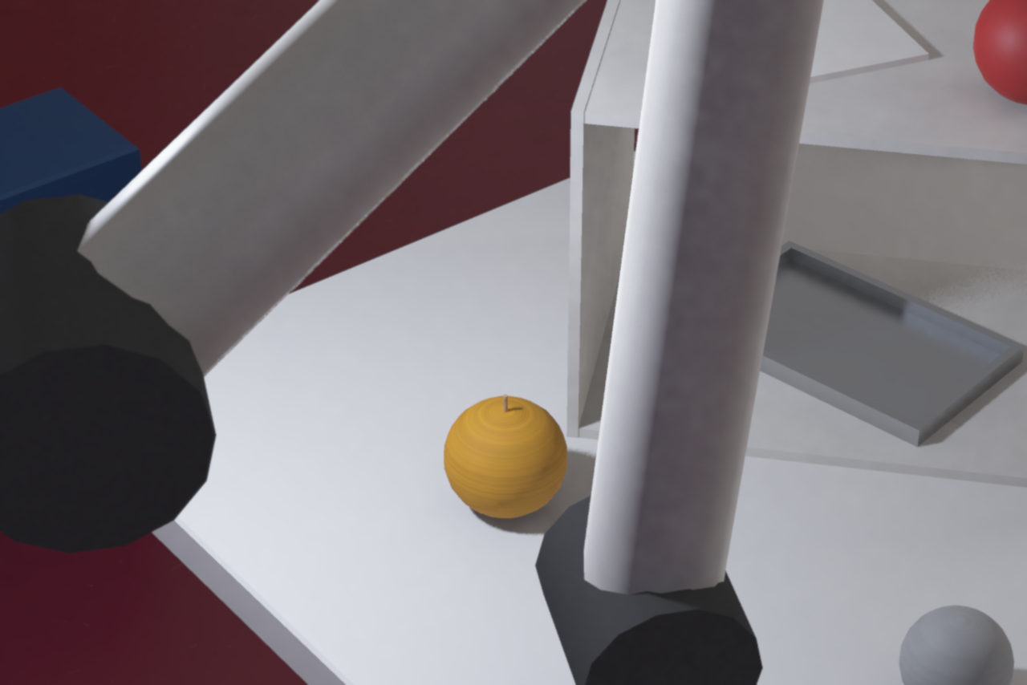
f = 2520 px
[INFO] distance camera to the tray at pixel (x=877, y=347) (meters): 1.4
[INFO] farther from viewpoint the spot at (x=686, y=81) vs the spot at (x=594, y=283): spot at (x=594, y=283)
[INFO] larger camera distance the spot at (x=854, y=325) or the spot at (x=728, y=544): spot at (x=854, y=325)
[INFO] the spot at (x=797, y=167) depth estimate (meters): 1.6
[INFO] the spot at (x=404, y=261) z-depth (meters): 1.5
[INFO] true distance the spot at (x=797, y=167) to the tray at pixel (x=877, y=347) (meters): 0.2
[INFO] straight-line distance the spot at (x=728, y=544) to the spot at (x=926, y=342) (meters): 0.4
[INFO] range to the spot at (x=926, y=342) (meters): 1.5
